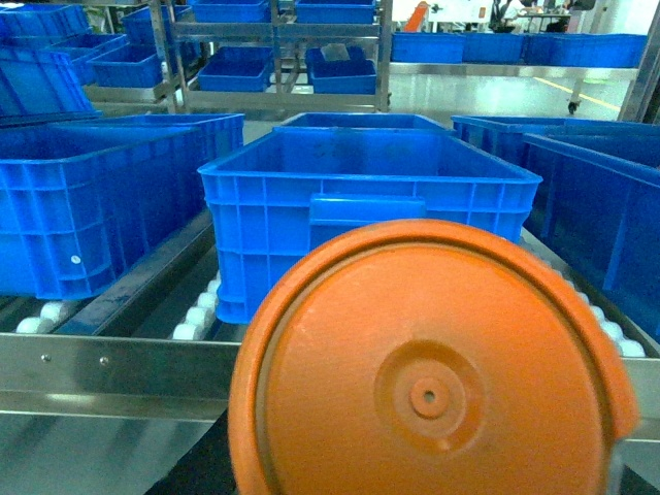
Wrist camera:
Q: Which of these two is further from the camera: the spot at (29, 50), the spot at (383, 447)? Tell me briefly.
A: The spot at (29, 50) is deeper.
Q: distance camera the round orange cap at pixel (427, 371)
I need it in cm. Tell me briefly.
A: Depth: 8.6cm.
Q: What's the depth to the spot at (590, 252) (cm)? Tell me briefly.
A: 58.5cm.
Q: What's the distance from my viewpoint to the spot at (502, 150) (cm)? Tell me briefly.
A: Roughly 83.7cm.
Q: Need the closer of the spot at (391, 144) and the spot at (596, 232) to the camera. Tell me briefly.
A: The spot at (596, 232) is closest.
